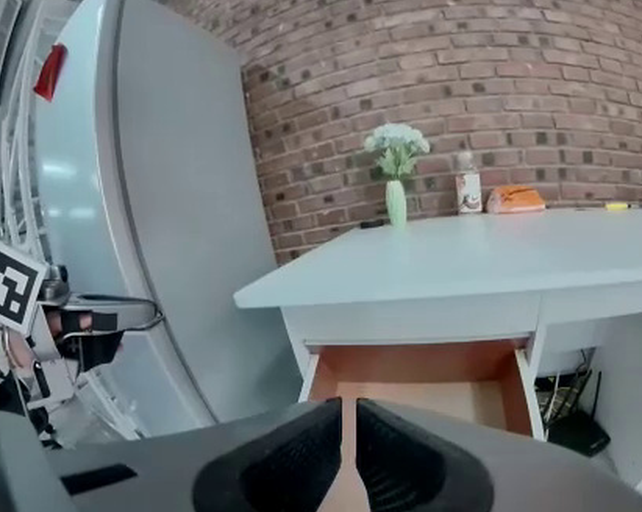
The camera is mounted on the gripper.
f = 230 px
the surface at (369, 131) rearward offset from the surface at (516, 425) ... 21.4 in.
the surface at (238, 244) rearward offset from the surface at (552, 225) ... 15.0 in.
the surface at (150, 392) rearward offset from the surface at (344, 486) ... 9.3 in.
